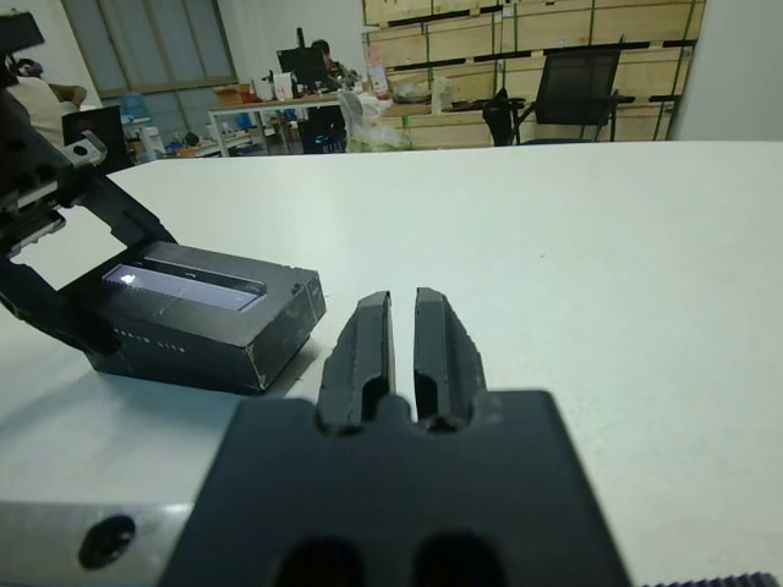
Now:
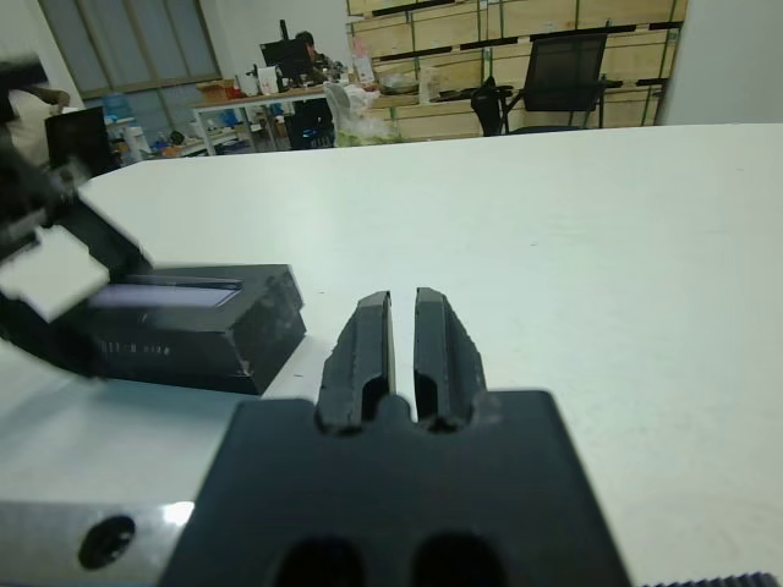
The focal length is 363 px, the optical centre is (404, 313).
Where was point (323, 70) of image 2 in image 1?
[338, 78]
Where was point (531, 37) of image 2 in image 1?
[545, 51]
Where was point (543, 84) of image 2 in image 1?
[556, 98]
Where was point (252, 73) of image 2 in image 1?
[268, 79]
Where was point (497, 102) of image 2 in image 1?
[509, 113]
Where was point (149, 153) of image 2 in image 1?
[164, 153]
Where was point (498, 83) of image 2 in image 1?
[510, 95]
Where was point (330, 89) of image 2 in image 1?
[344, 97]
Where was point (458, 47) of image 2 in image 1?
[471, 59]
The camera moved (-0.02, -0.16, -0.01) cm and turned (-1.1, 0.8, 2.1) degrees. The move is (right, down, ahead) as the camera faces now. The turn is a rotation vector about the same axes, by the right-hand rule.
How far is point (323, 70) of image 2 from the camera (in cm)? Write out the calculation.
In image 1: (338, 78)
Lens distortion: small
With the camera's turn undone = (338, 78) rotated by (1.1, -0.8, -2.1) degrees = (323, 70)
Disparity in x = 323 − 323 = 0 px, too small to triangulate
Depth by eye ≈ 344.3 cm
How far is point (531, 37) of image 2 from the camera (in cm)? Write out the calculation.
In image 1: (545, 51)
Lens distortion: small
With the camera's turn undone = (545, 51) rotated by (1.1, -0.8, -2.1) degrees = (531, 37)
Disparity in x = 531 − 531 = 0 px, too small to triangulate
Depth by eye ≈ 214.9 cm
